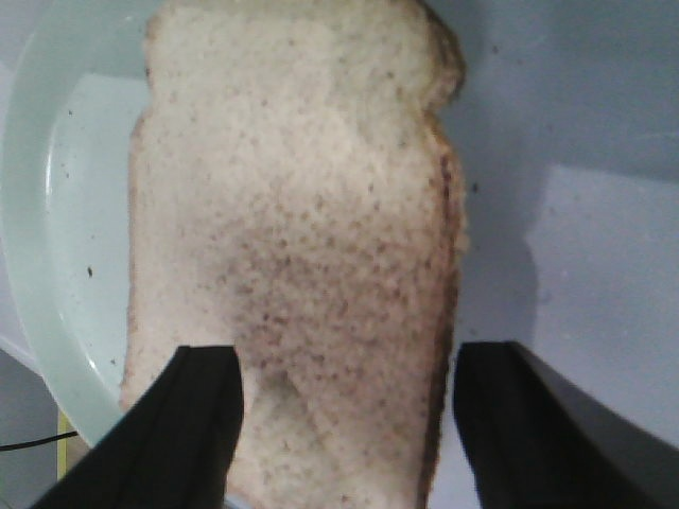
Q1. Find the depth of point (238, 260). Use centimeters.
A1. 14.1 cm

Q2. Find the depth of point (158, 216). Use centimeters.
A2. 15.8 cm

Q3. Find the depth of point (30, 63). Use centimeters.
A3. 21.6 cm

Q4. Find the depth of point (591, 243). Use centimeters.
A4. 12.6 cm

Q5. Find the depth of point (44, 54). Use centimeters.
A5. 21.4 cm

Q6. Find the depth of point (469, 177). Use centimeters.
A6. 14.0 cm

